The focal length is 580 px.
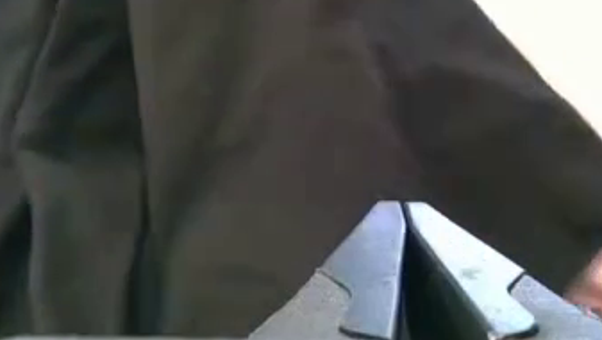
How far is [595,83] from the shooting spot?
453 mm

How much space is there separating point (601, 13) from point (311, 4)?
1.101ft

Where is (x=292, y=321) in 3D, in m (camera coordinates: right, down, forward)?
(-0.001, 0.016, 0.064)

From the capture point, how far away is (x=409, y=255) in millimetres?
88

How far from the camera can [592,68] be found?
0.45 meters

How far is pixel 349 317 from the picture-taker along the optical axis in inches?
2.52

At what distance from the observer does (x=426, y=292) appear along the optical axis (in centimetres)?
8.4

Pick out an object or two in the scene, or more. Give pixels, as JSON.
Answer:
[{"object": "black garment", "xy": [211, 38]}]

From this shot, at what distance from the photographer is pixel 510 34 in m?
0.44

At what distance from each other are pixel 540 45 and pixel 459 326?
1.387 feet

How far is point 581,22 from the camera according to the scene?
16.70 inches

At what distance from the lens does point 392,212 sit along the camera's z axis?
98 mm

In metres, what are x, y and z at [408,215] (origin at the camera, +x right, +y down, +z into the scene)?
(0.018, 0.007, 0.096)
